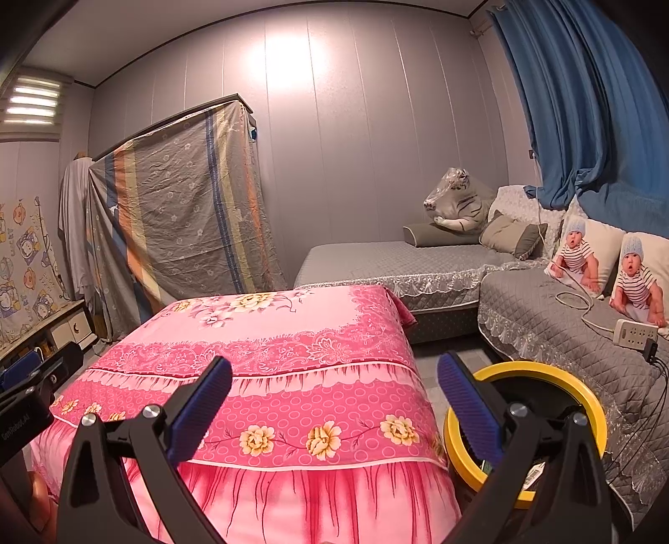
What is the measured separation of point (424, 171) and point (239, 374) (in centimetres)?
209.7

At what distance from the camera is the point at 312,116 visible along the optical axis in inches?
69.30

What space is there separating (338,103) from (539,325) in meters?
2.060

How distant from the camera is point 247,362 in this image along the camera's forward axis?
1.440 ft

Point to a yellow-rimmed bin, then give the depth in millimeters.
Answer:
(544,377), 314 millimeters

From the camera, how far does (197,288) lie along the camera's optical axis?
62.72 inches

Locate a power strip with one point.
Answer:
[636, 333]

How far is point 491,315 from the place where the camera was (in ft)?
3.358

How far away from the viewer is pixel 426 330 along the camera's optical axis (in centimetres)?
125.3

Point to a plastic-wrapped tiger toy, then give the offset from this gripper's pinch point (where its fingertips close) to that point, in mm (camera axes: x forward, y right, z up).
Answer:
(456, 205), offset (1672, 959, 664)

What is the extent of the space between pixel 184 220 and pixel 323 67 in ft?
5.575

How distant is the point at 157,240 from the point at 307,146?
135.3cm

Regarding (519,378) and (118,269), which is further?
(118,269)

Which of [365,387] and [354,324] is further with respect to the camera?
[354,324]

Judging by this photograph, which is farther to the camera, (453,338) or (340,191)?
(340,191)

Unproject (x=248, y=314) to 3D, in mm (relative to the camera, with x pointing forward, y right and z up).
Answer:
(633, -220, -76)

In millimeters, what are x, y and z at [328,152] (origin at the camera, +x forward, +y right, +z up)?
(1862, -46, 1058)

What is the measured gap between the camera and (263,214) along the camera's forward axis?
1.623 metres

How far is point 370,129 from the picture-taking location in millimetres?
1809

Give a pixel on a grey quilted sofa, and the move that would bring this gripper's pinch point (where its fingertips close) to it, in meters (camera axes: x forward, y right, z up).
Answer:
(544,310), offset (0.574, 0.761, -0.055)

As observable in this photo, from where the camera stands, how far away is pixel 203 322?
60.7cm
